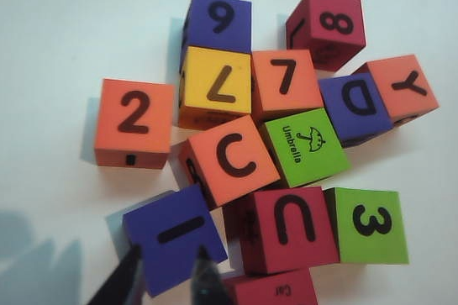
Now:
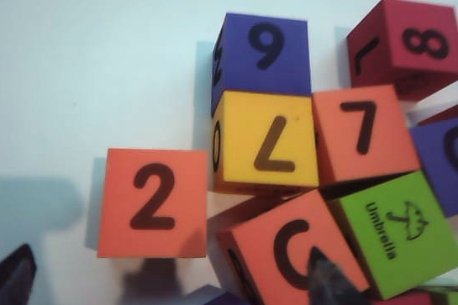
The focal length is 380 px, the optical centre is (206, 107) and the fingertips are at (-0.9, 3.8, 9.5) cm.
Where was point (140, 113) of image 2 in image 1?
[125, 67]
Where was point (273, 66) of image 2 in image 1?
[225, 31]
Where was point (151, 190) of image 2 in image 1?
[133, 108]
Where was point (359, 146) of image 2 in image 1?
[281, 88]
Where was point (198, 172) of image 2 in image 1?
[167, 99]
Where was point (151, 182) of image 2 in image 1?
[133, 103]
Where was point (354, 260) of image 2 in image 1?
[271, 161]
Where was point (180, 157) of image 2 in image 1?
[155, 88]
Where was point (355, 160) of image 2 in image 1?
[278, 98]
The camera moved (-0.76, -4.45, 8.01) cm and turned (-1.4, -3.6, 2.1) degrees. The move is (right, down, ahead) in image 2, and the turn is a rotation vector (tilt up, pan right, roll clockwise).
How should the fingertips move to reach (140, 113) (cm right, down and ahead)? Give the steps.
Same point in image 1: (125, 67)
Lens distortion: small
With the camera's turn undone = (125, 67) rotated by (1.4, 3.6, -2.1) degrees = (148, 61)
Shift in y = 61 - 113 = -52 px
Pixels from centre = 61 - 107 = -46 px
Depth = (focal length * move down - pixels from centre * move ahead) / shift = (380 * (-4.45) - (-46) * 8.01) / (-52) = (-1691 - (-368.46)) / (-52) = -1322.54 / (-52) = 25.4 cm
Right of the camera = (x - centre x) * depth / focal length = (140 - 206) * 25.4 / 380 = -4.4 cm
Down from the camera = (y - centre y) * depth / focal length = (113 - 107) * 25.4 / 380 = 0.4 cm
From the fingertips = (right, down, depth) - fingertips = (-4.4, 0.4, 25.4) - (-0.9, 3.8, 9.5) = (-3.5, -3.4, 15.9) cm
If I closed now, would that point be between the fingertips? no
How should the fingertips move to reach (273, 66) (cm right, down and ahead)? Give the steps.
Same point in image 1: (225, 31)
Lens distortion: small
With the camera's turn undone = (225, 31) rotated by (1.4, 3.6, -2.1) degrees = (246, 20)
Shift in y = 20 - 66 = -46 px
Pixels from centre = 20 - 107 = -87 px
Depth = (focal length * move down - pixels from centre * move ahead) / shift = (380 * (-4.45) - (-87) * 8.01) / (-46) = (-1691 - (-696.87)) / (-46) = -994.13 / (-46) = 21.6 cm
Right of the camera = (x - centre x) * depth / focal length = (273 - 206) * 21.6 / 380 = 3.8 cm
Down from the camera = (y - centre y) * depth / focal length = (66 - 107) * 21.6 / 380 = -2.3 cm
From the fingertips = (right, down, depth) - fingertips = (3.8, -2.3, 21.6) - (-0.9, 3.8, 9.5) = (4.7, -6.1, 12.1) cm
If I closed now, would that point be between the fingertips? no
